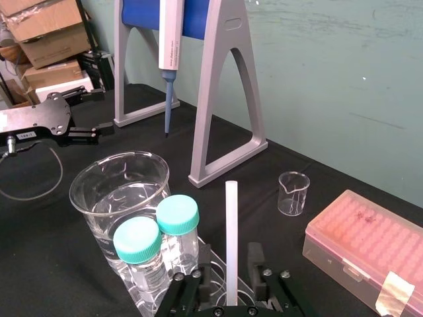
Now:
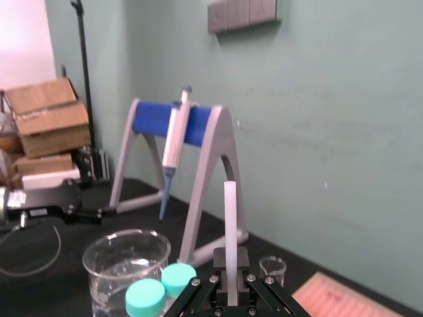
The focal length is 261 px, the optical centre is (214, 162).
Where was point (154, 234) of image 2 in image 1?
[150, 155]
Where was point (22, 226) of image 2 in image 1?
[10, 152]
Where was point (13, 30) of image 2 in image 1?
out of view
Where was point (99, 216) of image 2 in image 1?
[93, 135]
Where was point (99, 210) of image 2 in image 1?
[93, 128]
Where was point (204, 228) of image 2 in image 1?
[219, 137]
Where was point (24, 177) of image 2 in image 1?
[37, 90]
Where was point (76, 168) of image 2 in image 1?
[86, 76]
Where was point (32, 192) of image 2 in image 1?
[15, 113]
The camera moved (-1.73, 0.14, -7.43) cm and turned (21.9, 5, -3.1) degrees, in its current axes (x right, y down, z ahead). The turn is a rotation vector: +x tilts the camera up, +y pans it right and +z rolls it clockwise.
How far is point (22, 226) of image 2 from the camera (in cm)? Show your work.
Same point in image 1: (10, 152)
Lens distortion: small
Without the rotation = (10, 152) rotated by (-21.9, -5, 3.1) degrees = (-44, 245)
Parallax in x = -44 − 22 = -66 px
Pixels from centre = -44 − 214 = -258 px
Depth = (focal length × move right − pixels from centre × move ahead) / parallax = (261 × (-1.73) − (-258) × (-7.43)) / (-66) = (-451.53 − 1916.94) / (-66) = -2368.47 / (-66) = 35.9 cm
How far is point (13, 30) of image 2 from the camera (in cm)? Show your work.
Same point in image 1: out of view, so can't triangulate
Estimated depth ≈ 208.0 cm
